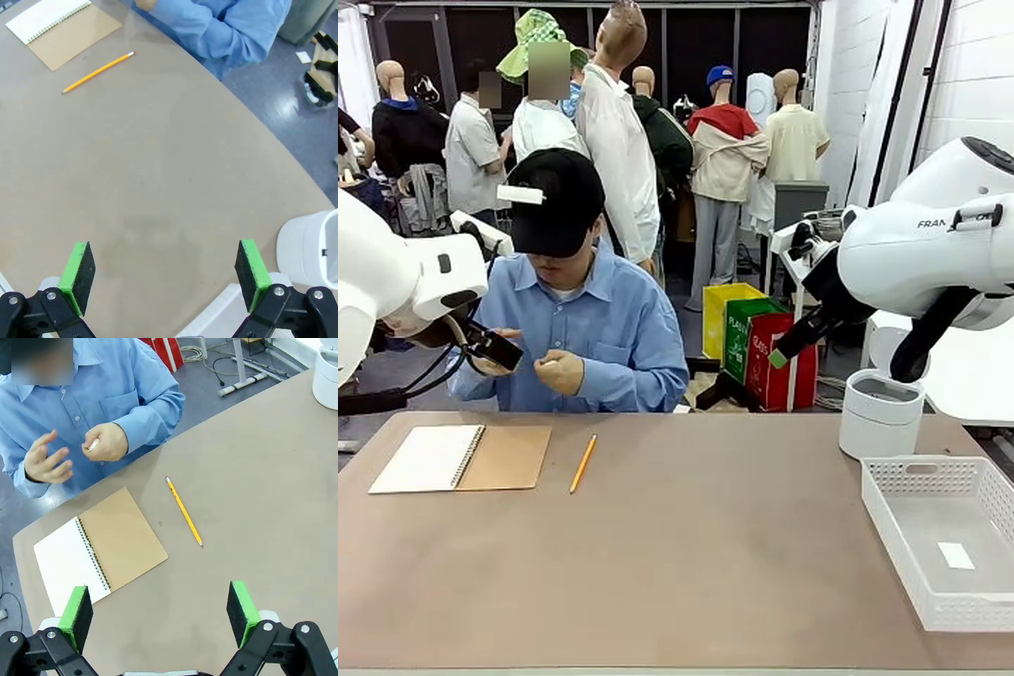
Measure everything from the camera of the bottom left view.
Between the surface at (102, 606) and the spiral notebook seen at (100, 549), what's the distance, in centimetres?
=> 12.4
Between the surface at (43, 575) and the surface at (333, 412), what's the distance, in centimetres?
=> 85.7
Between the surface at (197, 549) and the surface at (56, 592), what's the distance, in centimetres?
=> 32.3
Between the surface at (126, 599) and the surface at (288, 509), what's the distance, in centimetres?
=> 37.0
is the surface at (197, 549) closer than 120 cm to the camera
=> Yes.
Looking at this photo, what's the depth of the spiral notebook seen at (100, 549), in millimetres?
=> 533
